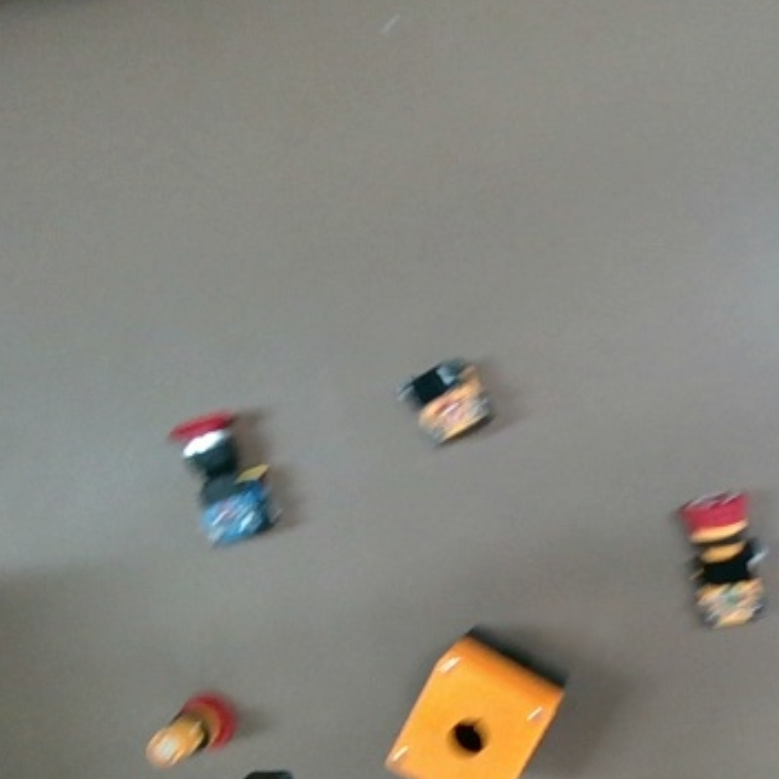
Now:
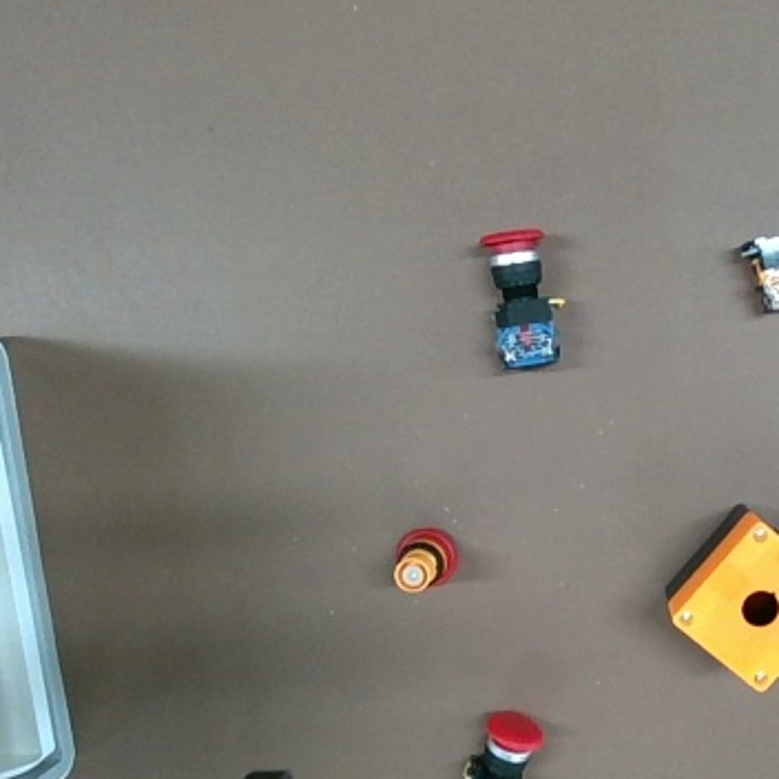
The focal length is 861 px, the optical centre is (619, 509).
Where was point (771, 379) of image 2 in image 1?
[472, 503]
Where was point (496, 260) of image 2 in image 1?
[183, 450]
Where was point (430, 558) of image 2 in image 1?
[192, 726]
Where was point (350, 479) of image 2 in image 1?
[128, 662]
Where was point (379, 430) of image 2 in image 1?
[142, 614]
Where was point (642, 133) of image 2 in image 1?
[300, 304]
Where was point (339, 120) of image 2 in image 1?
[50, 353]
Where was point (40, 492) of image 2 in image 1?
out of view
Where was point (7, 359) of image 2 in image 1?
out of view
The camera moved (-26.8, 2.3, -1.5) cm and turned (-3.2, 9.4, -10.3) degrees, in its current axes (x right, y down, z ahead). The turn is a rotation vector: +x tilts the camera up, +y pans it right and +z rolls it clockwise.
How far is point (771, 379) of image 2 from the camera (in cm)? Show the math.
Match in image 1: (472, 503)
Lens distortion: small
With the camera's turn undone = (472, 503) rotated by (3.2, -9.4, 10.3) degrees = (329, 413)
Shift in x = 329 - 771 = -442 px
Pixels from centre = 329 - 619 = -290 px
Depth = (focal length * move right - pixels from centre * move ahead) / shift = (861 * (-26.8) - (-290) * (-1.5)) / (-442) = (-23074.8 - 435) / (-442) = -23509.8 / (-442) = 53.2 cm
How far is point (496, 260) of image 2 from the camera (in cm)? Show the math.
Match in image 1: (183, 450)
Lens distortion: small
With the camera's turn undone = (183, 450) rotated by (3.2, -9.4, 10.3) degrees = (9, 293)
Shift in x = 9 - 496 = -487 px
Pixels from centre = 9 - 619 = -610 px
Depth = (focal length * move right - pixels from centre * move ahead) / shift = (861 * (-26.8) - (-610) * (-1.5)) / (-487) = (-23074.8 - 915) / (-487) = -23989.8 / (-487) = 49.3 cm
